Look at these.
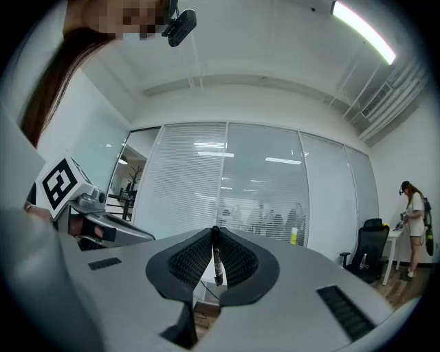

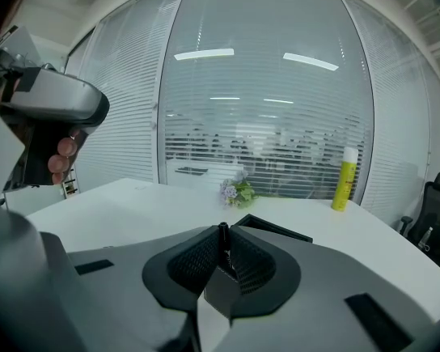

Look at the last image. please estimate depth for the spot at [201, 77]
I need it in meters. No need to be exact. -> Roughly 0.4 metres from the viewpoint.
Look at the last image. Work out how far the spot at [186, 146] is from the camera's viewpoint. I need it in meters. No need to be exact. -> About 0.5 metres from the camera.
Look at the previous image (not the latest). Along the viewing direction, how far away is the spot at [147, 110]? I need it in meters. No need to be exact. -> The depth is 1.8 metres.
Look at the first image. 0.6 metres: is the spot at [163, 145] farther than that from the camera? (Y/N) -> Y
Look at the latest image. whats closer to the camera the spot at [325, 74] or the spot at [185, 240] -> That's the spot at [185, 240].
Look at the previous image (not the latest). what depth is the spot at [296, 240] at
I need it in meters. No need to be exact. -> 0.9 metres.
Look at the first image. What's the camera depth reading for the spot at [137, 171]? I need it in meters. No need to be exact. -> About 2.0 metres.
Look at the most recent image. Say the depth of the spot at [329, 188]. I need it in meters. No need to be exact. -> It's 0.4 metres away.
